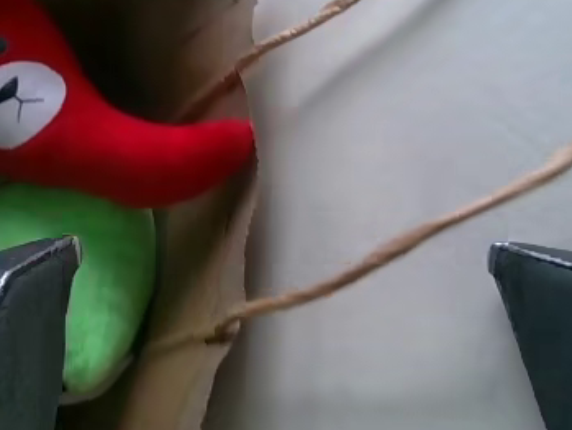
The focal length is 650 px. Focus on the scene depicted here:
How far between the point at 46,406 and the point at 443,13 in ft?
0.364

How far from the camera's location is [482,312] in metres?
0.112

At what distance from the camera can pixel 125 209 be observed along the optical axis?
0.165 metres

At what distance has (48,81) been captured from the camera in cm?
16.0

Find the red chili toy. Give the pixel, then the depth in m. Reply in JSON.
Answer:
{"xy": [58, 114], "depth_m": 0.156}

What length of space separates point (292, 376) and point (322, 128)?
60mm

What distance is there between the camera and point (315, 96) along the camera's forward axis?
6.51 inches

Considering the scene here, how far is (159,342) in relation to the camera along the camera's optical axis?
0.513 feet

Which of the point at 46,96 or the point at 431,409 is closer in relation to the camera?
the point at 431,409

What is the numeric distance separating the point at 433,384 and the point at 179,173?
0.240ft

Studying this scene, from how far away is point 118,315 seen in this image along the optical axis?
0.154 m

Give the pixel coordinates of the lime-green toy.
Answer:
(90, 268)

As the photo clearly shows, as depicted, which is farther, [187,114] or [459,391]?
[187,114]

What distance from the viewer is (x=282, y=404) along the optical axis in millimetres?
137

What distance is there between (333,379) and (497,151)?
5.3 centimetres

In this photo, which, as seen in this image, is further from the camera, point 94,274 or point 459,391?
point 94,274

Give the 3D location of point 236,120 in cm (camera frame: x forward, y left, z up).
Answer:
(15.8, 1.2, 2.3)

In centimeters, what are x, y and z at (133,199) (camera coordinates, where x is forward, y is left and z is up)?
(15.5, 3.7, 0.4)

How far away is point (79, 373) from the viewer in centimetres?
14.5
